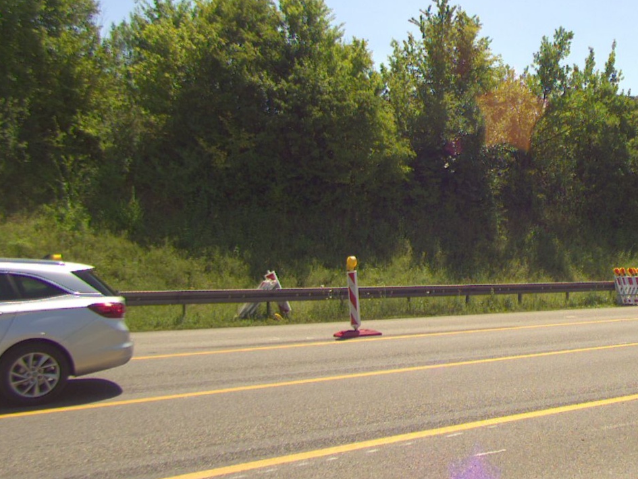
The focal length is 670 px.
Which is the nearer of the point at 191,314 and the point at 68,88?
the point at 191,314

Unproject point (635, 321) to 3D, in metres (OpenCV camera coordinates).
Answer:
(7.29, 1.84, 14.48)

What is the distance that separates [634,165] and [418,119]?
1065 cm

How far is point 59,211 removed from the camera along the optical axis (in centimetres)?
2126

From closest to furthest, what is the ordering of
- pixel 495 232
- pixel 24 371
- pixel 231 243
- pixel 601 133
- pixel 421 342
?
pixel 24 371, pixel 421 342, pixel 231 243, pixel 495 232, pixel 601 133

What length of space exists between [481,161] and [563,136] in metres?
7.89

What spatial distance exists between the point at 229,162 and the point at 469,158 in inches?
352

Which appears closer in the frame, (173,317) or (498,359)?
(498,359)

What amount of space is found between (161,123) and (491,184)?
1327 cm

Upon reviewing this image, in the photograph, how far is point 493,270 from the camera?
929 inches

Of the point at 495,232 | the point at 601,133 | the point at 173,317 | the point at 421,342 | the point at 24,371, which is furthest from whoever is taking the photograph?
the point at 601,133

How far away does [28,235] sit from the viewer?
2002 cm

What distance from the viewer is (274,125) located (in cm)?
2361

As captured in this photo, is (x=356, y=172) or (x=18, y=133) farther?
(x=356, y=172)

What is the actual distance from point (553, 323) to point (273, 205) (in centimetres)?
1226

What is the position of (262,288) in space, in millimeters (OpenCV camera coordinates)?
(-1285, 1158, 16730)

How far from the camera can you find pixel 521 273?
2371 centimetres

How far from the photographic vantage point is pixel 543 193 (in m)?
29.1

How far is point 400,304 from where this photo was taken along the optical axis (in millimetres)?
18100

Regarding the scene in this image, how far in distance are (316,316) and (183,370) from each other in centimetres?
776

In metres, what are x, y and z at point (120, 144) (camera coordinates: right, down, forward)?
(-6.35, -3.00, 23.67)

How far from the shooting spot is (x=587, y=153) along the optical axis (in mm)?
32049

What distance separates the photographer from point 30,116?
22.9 metres
